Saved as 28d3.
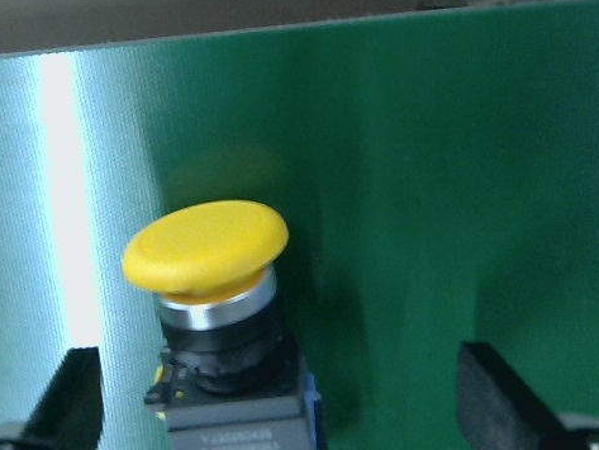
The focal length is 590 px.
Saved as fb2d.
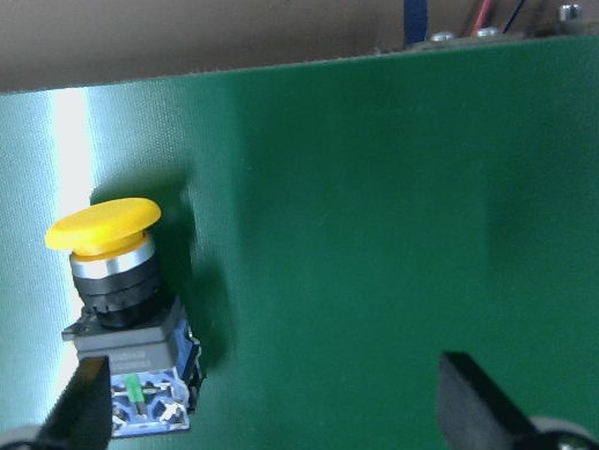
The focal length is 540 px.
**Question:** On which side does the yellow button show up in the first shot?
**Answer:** left

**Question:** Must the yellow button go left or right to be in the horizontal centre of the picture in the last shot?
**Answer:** right

